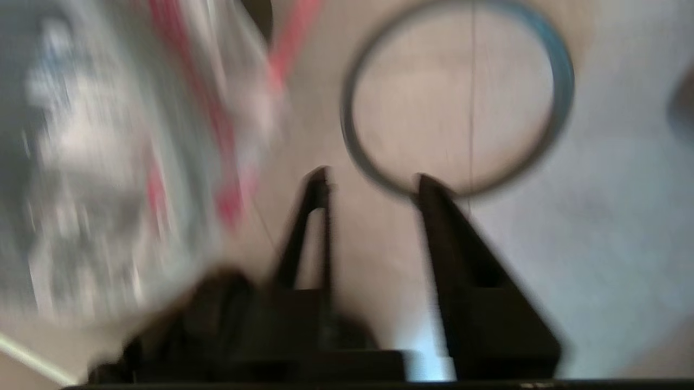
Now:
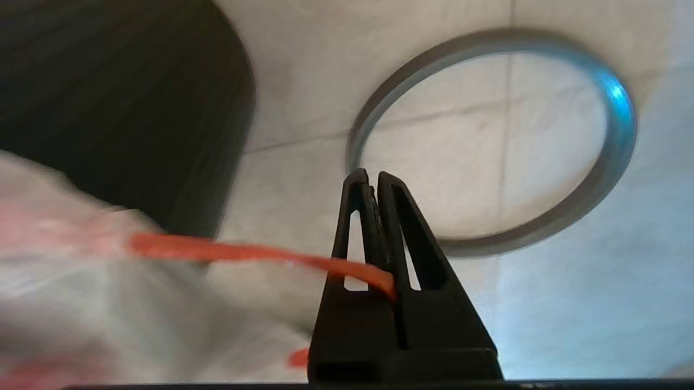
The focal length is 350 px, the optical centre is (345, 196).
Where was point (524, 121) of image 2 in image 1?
[487, 74]
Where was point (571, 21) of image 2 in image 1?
out of view
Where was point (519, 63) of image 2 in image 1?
[481, 20]
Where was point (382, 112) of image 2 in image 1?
[374, 60]
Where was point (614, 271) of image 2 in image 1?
[571, 234]
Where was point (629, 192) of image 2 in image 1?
[577, 149]
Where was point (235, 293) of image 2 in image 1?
[232, 244]
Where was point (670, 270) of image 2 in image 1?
[619, 235]
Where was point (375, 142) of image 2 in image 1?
[368, 88]
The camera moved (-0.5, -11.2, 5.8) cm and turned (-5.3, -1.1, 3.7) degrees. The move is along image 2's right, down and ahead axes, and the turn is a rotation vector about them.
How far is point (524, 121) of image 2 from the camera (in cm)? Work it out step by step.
In image 1: (487, 74)
Lens distortion: small
Without the rotation = (487, 74) rotated by (5.3, 1.1, -3.7) degrees = (491, 25)
Parallax in y = 25 - 121 = -96 px
Pixels from centre = 25 - 196 = -171 px
Depth = (focal length * move down - pixels from centre * move ahead) / parallax = (350 * (-11.2) - (-171) * 5.8) / (-96) = (-3920 - (-991.8)) / (-96) = -2928.2 / (-96) = 30.5 cm
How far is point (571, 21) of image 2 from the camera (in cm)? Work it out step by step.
In image 1: out of view, so can't triangulate
Depth ~ 24.3 cm
